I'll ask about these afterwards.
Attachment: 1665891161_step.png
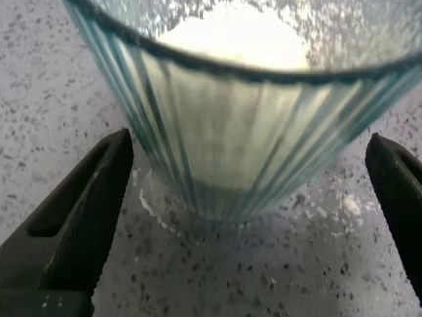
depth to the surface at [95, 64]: 17.6 cm
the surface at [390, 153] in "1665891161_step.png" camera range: 10.2 cm
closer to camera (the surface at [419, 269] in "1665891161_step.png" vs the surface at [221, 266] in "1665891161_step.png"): the surface at [419, 269] in "1665891161_step.png"
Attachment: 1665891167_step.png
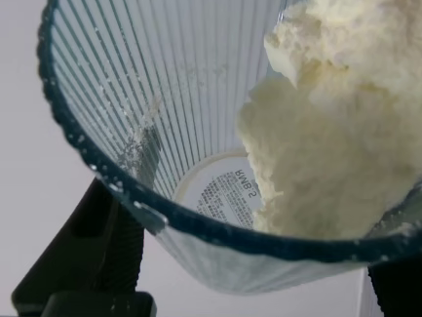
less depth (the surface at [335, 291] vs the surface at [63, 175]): the surface at [63, 175]
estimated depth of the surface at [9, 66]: 46.3 cm
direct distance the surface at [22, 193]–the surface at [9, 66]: 19.9 cm
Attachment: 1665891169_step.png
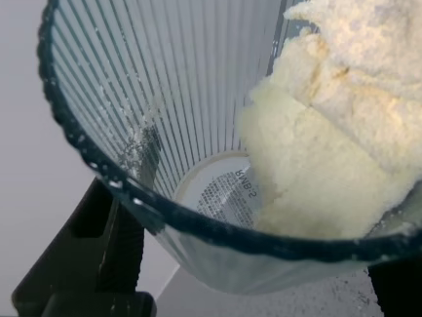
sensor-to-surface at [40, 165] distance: 48.4 cm
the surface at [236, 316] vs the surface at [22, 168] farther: the surface at [22, 168]
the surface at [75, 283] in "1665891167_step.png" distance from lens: 6.8 cm
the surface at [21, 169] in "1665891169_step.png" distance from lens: 48.4 cm
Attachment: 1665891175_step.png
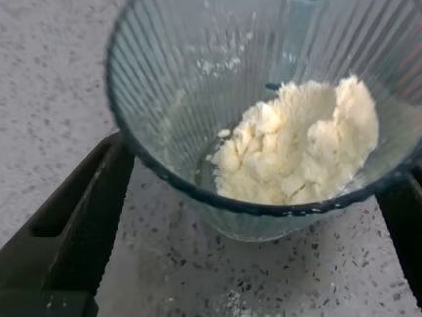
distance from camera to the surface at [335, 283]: 15.2 cm
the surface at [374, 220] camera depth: 16.1 cm
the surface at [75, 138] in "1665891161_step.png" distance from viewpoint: 15.6 cm
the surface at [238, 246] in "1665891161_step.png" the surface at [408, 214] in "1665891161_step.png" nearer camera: the surface at [408, 214] in "1665891161_step.png"
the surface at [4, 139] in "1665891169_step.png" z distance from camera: 45.8 cm
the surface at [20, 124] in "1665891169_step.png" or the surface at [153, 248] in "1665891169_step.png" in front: the surface at [20, 124] in "1665891169_step.png"
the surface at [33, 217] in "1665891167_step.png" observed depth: 53.1 cm
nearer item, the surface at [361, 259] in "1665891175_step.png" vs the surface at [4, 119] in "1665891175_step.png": the surface at [361, 259] in "1665891175_step.png"
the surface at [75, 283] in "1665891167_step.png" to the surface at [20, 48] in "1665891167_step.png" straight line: 49.4 cm
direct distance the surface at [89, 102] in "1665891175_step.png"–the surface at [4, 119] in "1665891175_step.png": 5.5 cm
